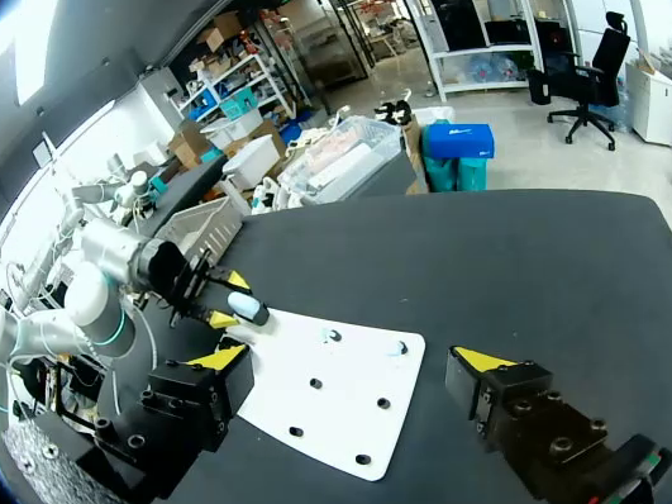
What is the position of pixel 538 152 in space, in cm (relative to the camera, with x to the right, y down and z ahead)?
(141.5, -70.9, 138.7)

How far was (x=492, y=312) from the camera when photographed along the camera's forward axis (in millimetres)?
242

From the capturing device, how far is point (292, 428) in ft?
0.768

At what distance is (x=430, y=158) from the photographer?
125.8 centimetres

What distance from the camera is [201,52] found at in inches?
128.65

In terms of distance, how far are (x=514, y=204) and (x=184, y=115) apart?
5539 millimetres

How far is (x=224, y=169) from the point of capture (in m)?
1.679

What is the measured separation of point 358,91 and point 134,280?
4540 mm

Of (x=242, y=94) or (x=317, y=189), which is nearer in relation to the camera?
(x=317, y=189)

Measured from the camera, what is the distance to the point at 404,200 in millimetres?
424

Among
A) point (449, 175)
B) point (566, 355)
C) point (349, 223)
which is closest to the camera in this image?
point (566, 355)

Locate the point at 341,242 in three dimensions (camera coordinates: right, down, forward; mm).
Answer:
(8, -15, 423)

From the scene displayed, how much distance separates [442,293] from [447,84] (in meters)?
3.115

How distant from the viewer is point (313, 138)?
1.321 metres

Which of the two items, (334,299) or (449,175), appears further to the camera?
(449,175)

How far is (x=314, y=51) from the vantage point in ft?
13.205

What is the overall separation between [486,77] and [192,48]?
472.9cm

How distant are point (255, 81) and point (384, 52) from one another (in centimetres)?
284.7

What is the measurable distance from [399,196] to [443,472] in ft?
1.310

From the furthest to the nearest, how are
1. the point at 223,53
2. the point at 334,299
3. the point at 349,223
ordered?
the point at 223,53
the point at 349,223
the point at 334,299

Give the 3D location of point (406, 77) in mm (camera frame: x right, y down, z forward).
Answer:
(1080, -2761, 3464)

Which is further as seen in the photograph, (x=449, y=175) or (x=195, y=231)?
(x=449, y=175)

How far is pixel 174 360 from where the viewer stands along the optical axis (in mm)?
415
